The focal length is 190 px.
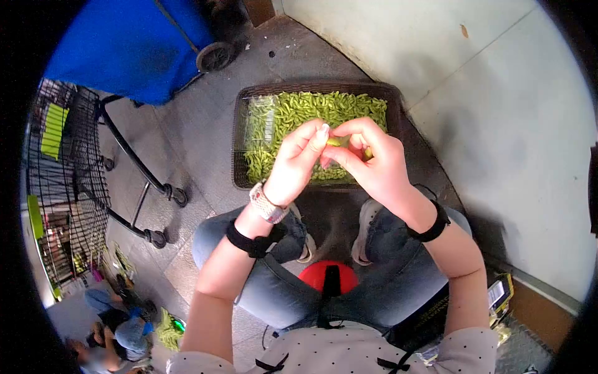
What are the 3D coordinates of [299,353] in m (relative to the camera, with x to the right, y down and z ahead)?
(-0.018, 0.220, 0.191)

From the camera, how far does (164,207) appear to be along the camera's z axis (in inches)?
31.60

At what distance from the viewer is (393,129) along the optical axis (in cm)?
72.3

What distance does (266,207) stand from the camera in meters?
0.229

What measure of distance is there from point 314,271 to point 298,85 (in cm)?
73.7

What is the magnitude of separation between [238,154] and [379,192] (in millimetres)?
599

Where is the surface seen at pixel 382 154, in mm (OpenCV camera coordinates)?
(69, -37, 179)

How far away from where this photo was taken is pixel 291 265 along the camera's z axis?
777mm

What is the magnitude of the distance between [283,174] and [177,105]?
970 mm

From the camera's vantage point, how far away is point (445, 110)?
50.2 centimetres

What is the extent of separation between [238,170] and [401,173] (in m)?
0.611

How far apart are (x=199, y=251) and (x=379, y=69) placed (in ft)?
2.714

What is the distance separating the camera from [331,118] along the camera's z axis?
68.8 cm

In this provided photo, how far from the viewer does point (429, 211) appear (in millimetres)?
210

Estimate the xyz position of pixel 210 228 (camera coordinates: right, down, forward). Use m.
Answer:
(-0.180, 0.065, 0.298)

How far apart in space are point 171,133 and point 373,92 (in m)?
0.995

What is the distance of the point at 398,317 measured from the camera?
0.390 m

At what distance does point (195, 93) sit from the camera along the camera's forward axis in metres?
0.740
